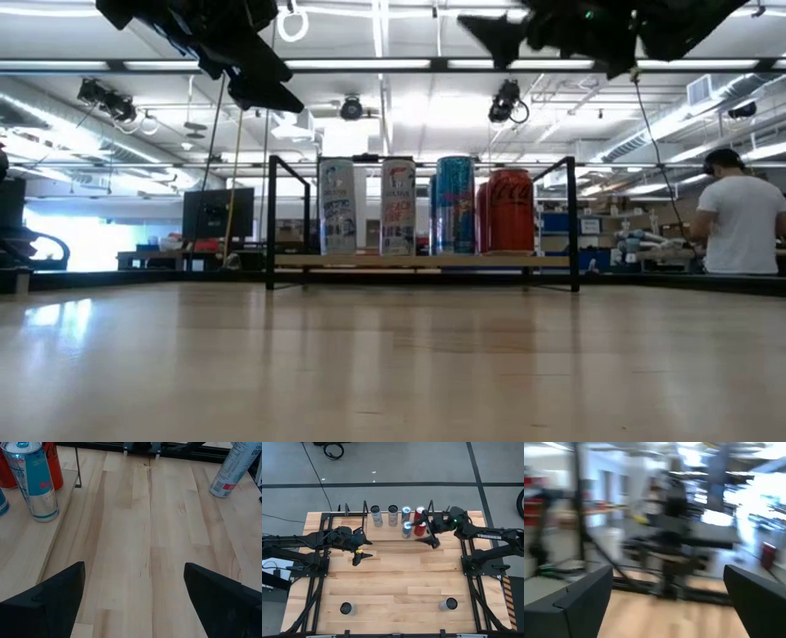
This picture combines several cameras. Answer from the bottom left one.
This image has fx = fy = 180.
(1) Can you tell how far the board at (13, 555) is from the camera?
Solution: approx. 27.9 cm
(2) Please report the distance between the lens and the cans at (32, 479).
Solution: approx. 25.5 cm
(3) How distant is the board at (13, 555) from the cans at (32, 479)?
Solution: approx. 12.7 cm
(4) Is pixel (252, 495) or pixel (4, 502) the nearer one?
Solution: pixel (4, 502)
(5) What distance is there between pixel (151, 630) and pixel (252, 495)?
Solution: approx. 49.0 cm
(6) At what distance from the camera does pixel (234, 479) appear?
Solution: approx. 45.4 cm
